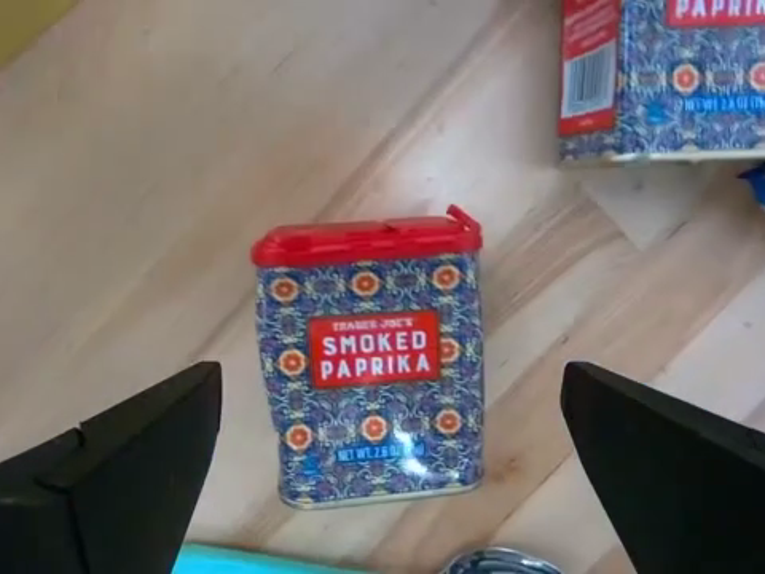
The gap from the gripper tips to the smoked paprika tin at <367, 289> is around 4.1 centimetres.
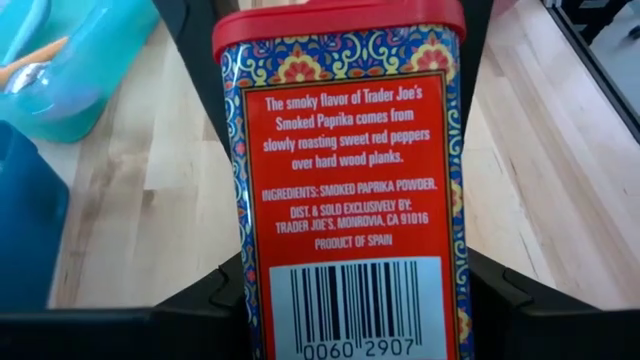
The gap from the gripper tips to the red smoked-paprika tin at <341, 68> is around 6.5 centimetres.
